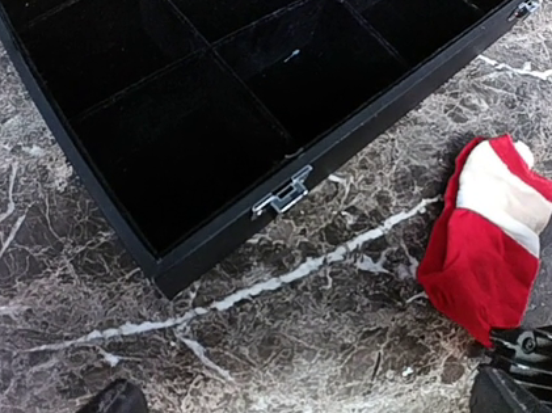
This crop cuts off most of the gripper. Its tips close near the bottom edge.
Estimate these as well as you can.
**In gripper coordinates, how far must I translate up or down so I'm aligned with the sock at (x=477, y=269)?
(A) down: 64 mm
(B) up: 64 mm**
A

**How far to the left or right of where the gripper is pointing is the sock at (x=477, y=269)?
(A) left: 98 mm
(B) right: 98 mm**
B

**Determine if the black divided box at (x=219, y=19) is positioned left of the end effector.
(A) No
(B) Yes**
B

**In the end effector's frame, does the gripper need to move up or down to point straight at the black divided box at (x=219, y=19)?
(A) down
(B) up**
B

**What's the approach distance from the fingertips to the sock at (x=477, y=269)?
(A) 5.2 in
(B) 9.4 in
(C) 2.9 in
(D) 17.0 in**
A

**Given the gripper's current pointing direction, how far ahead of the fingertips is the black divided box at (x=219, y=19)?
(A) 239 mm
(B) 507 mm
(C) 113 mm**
A

